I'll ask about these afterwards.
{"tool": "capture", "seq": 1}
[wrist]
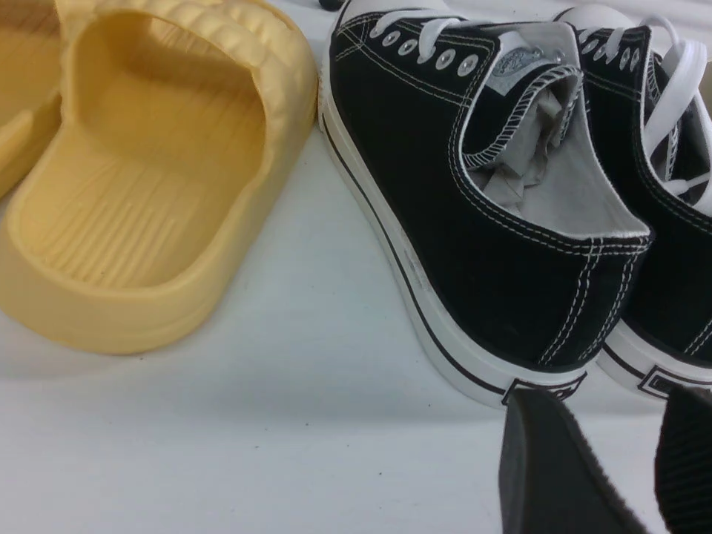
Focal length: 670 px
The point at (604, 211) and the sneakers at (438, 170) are 6 cm apart.
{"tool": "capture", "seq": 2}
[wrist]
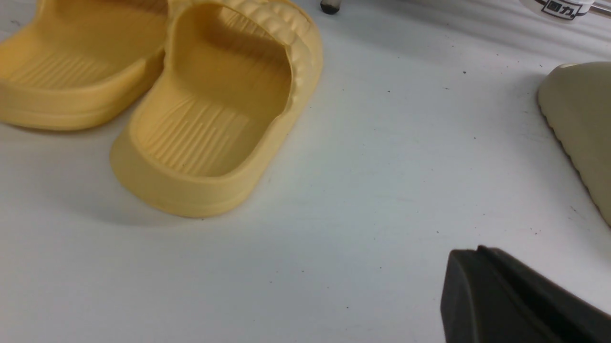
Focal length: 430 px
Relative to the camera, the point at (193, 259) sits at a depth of 23 cm.
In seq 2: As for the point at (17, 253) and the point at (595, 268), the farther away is the point at (595, 268).
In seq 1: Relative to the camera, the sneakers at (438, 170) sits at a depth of 25 cm.
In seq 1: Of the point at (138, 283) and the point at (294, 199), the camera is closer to the point at (138, 283).
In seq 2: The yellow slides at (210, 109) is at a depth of 29 cm.
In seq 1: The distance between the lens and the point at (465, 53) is 26 cm.
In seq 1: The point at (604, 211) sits 23 cm from the camera.
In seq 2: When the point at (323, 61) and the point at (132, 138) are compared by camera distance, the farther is the point at (323, 61).
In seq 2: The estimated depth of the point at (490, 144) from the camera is 36 cm.
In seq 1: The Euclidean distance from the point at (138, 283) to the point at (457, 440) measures 13 cm.
